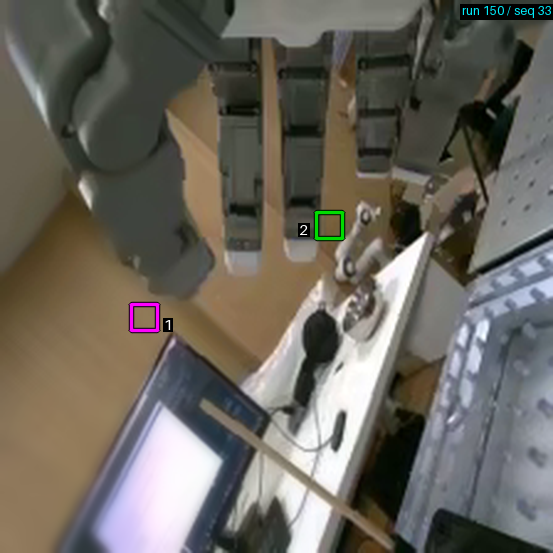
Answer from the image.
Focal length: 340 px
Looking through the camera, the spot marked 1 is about 2.50 m away.
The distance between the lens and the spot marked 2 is 3.03 m.
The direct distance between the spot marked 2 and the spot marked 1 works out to 1.64 m.
